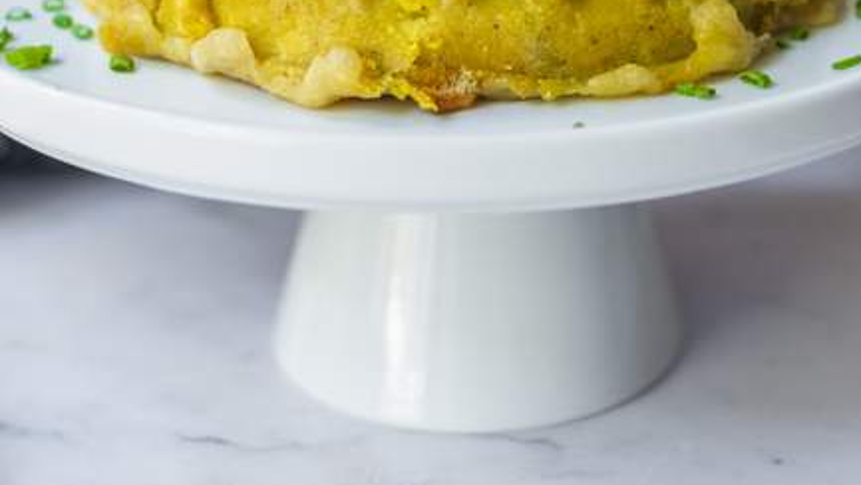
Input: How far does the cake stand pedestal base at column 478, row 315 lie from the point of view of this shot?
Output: 81.2cm
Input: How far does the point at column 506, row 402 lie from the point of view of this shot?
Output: 81.1cm
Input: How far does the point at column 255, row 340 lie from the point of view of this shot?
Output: 86.2cm
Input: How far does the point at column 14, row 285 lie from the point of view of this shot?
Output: 89.5cm
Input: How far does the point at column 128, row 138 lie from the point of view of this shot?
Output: 74.2cm
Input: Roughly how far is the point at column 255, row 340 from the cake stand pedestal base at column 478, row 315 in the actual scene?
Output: 8.2cm
